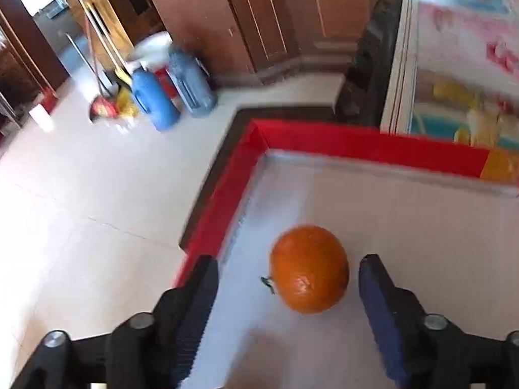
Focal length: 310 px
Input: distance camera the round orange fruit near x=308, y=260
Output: 0.109m or so.
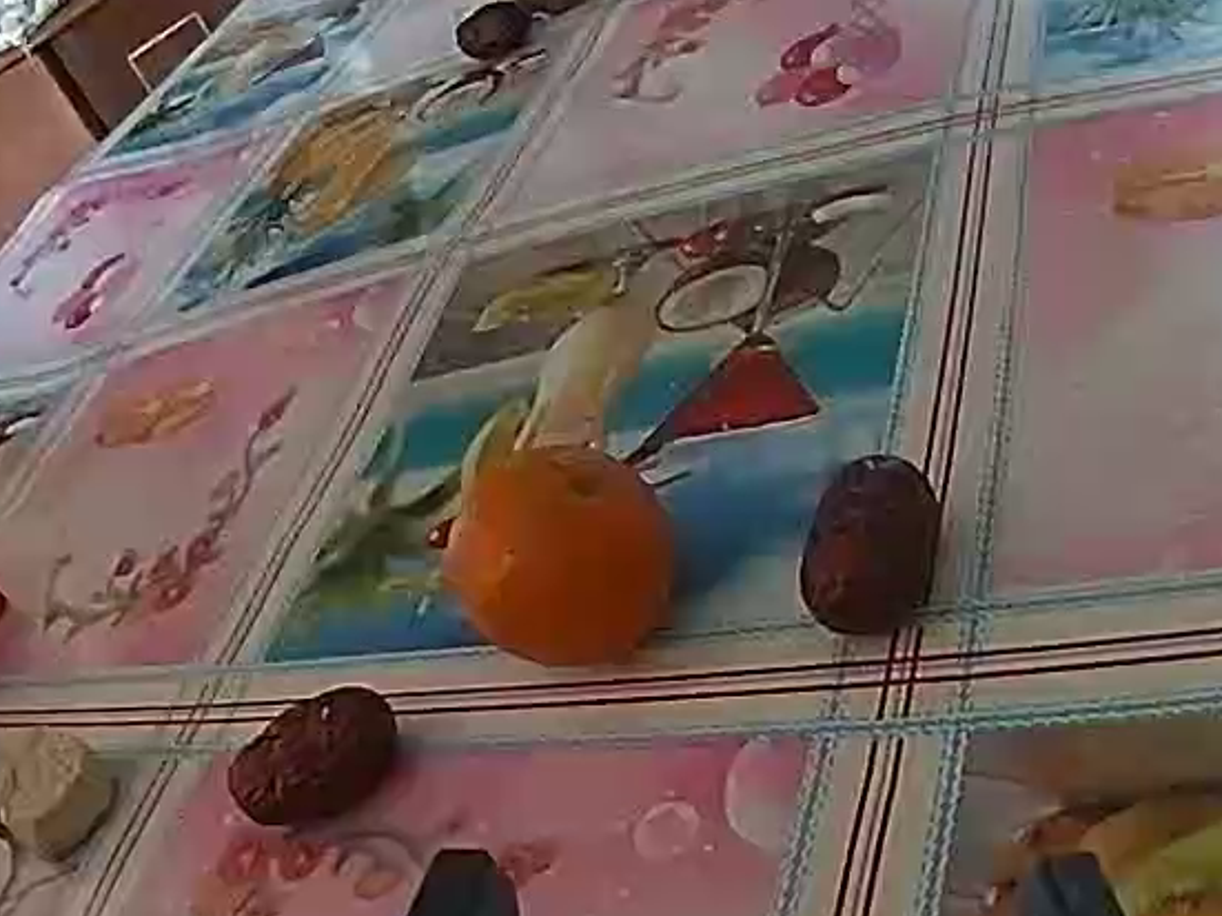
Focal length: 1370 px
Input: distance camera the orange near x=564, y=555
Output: 0.204m or so.
